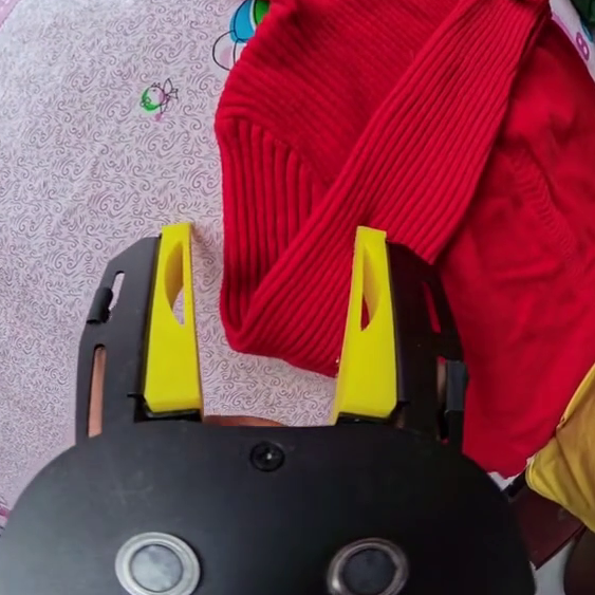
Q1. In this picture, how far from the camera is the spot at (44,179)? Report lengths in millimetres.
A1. 113mm

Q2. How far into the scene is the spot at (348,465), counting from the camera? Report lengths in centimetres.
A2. 5.5cm

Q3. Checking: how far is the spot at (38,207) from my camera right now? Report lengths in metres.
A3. 0.117m

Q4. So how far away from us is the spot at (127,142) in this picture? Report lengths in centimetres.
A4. 11.5cm

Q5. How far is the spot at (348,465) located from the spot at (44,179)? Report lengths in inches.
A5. 7.1in

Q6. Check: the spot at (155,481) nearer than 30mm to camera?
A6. no

